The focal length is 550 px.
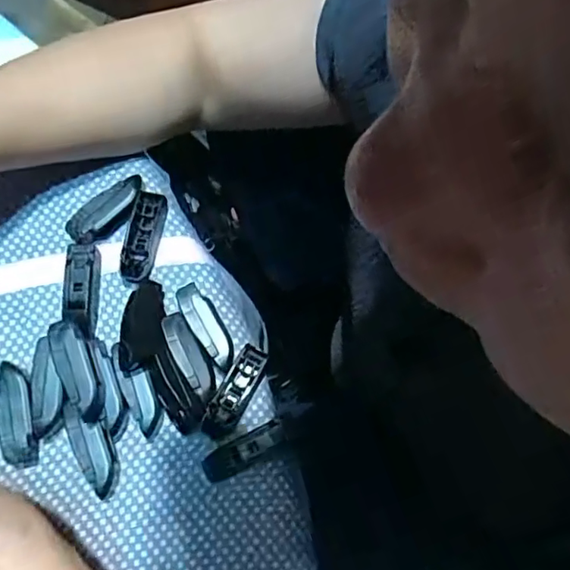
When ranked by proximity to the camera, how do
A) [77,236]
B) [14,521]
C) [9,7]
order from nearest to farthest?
[14,521], [77,236], [9,7]

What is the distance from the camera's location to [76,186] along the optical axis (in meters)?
0.349

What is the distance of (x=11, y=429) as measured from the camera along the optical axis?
296 mm

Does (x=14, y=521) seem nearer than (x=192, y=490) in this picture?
Yes

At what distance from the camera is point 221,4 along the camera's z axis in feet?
1.171

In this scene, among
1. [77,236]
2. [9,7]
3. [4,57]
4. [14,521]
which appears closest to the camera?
[14,521]

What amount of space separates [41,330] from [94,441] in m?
0.075

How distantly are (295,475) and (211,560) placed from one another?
6.3 centimetres

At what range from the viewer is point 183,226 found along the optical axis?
0.347 metres

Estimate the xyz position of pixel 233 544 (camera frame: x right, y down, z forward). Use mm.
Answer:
(-28, 141, 296)

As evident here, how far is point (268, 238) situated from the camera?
102.3cm

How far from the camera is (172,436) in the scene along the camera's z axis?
0.311 meters

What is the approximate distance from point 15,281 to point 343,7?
24.7 cm

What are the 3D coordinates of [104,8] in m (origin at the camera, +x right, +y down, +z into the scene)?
(-0.342, -0.524, 1.035)

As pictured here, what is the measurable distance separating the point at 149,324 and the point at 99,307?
0.130 ft

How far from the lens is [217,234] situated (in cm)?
104.1

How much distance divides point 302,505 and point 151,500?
0.274 ft

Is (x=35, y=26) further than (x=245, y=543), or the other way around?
(x=35, y=26)

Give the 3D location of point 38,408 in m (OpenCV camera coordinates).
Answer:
(-0.134, 0.067, 0.296)

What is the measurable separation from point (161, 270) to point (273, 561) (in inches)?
6.97

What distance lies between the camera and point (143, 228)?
1.091 ft

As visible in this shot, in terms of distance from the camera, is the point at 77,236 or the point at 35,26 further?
the point at 35,26

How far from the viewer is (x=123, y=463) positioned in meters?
0.306
